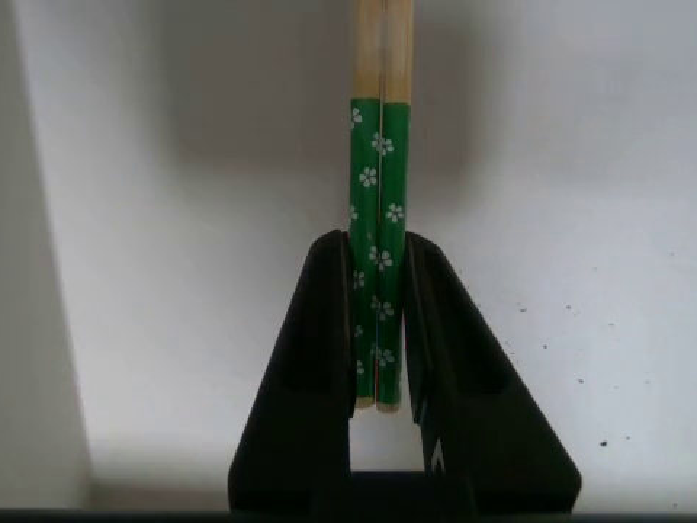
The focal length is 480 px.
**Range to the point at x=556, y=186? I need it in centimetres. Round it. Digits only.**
16

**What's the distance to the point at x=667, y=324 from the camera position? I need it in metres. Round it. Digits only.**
0.17

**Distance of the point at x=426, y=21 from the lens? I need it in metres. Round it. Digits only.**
0.14

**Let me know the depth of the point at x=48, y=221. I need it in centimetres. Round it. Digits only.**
16

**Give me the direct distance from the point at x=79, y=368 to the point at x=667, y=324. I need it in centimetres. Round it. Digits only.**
22

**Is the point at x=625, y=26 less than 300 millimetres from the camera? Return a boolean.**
True

